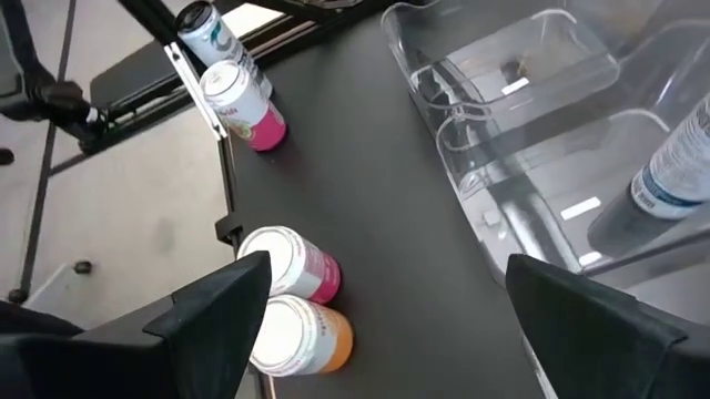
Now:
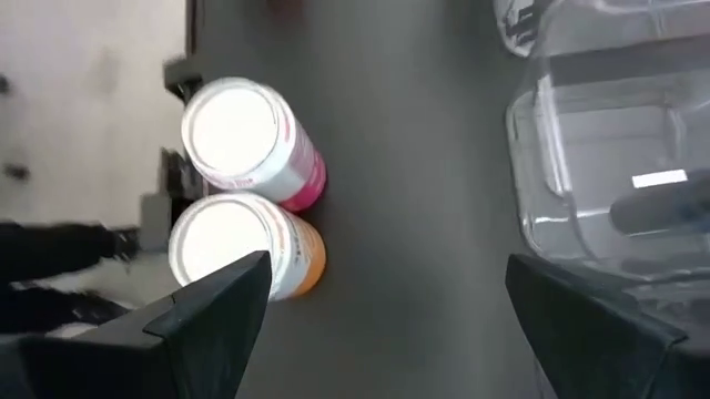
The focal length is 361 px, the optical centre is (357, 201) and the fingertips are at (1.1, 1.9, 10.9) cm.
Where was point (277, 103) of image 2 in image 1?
[290, 234]
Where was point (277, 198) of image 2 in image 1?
[306, 295]
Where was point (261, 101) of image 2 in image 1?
[280, 236]
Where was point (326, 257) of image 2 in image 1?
[354, 334]
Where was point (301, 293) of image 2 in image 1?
[336, 366]
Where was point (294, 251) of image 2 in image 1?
[320, 326]
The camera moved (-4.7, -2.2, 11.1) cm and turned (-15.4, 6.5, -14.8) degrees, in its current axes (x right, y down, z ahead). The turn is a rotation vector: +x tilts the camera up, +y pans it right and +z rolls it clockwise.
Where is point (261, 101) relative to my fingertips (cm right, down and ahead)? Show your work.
In image 1: (280, 236)
Lens distortion: small, but there's too little parallax to triangulate reliably
Depth ≈ 21.2 cm
Right of the camera = (x - centre x) × depth / focal length = (261 - 357) × 21.2 / 361 = -5.6 cm
Down from the camera = (y - centre y) × depth / focal length = (101 - 201) × 21.2 / 361 = -5.9 cm
Offset = (right, down, depth) - fingertips = (-5.6, -5.9, 21.2) - (1.1, 1.9, 10.9) = (-6.7, -7.8, 10.3) cm
Between the fingers? no
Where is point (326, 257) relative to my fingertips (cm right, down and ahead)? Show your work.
In image 1: (354, 334)
Lens distortion: small
With the camera's turn undone = (354, 334) rotated by (15.4, -6.5, 14.8) degrees = (294, 223)
Shift in y = 223 - 257 = -34 px
Pixels from centre = 223 - 201 = 22 px
Depth = (focal length × move down - pixels from centre × move ahead) / shift = (361 × (-2.2) - 22 × 11.1) / (-34) = (-794.2 - 244.2) / (-34) = -1038.4 / (-34) = 30.5 cm
Right of the camera = (x - centre x) × depth / focal length = (326 - 357) × 30.5 / 361 = -2.6 cm
Down from the camera = (y - centre y) × depth / focal length = (257 - 201) × 30.5 / 361 = 4.7 cm
Offset = (right, down, depth) - fingertips = (-2.6, 4.7, 30.5) - (1.1, 1.9, 10.9) = (-3.7, 2.8, 19.6) cm
Between the fingers? no
